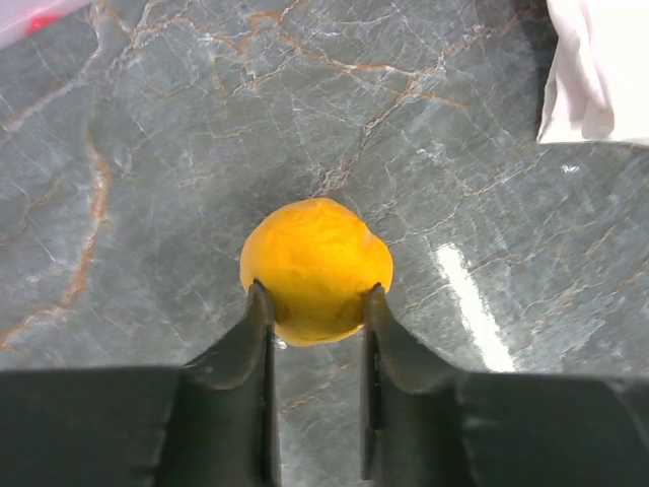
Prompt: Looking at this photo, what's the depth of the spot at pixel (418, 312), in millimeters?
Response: 196

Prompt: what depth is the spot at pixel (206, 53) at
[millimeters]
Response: 181

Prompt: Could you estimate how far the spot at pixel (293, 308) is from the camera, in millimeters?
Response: 137

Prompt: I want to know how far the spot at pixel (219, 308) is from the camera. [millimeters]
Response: 191

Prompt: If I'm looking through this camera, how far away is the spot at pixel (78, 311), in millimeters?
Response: 188

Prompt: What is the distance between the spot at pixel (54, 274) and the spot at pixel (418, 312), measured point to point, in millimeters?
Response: 175

